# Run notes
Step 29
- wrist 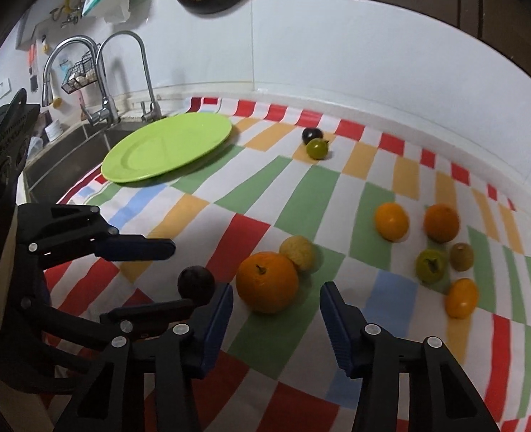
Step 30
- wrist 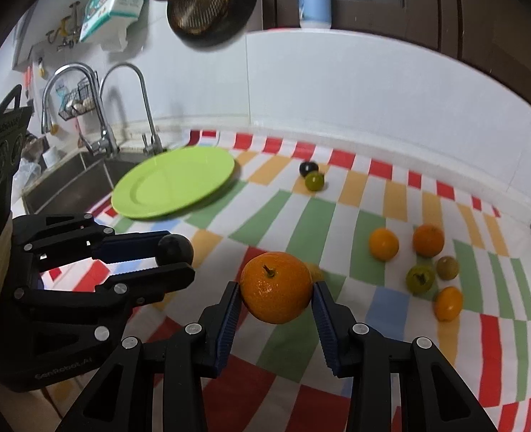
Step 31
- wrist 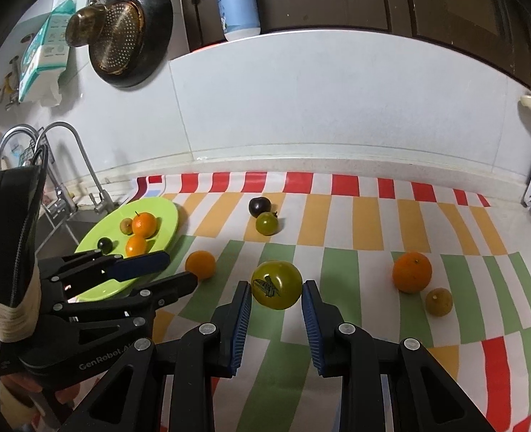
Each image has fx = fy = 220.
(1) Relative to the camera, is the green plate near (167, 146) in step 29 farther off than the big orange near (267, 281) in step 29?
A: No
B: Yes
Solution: B: Yes
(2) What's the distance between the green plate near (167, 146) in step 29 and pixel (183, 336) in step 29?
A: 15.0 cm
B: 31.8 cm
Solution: B: 31.8 cm
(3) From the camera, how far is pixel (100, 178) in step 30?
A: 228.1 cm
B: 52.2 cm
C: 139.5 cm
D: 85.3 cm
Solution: B: 52.2 cm
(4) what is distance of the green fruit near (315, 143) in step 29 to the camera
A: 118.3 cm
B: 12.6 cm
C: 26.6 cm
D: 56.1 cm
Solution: C: 26.6 cm
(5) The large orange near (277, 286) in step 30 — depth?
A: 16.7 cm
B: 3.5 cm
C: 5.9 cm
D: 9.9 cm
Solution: D: 9.9 cm
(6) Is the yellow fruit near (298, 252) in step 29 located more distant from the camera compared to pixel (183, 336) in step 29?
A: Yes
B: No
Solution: A: Yes
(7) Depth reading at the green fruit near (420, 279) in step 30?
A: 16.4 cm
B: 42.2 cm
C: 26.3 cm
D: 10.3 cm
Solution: A: 16.4 cm
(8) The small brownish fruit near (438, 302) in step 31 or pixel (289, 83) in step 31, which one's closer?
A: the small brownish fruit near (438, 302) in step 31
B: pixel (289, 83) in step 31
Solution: A: the small brownish fruit near (438, 302) in step 31
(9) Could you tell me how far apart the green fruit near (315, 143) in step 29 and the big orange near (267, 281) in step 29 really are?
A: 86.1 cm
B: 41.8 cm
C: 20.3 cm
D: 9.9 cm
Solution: C: 20.3 cm
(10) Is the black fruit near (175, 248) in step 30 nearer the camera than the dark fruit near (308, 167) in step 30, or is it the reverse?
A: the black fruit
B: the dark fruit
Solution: A: the black fruit
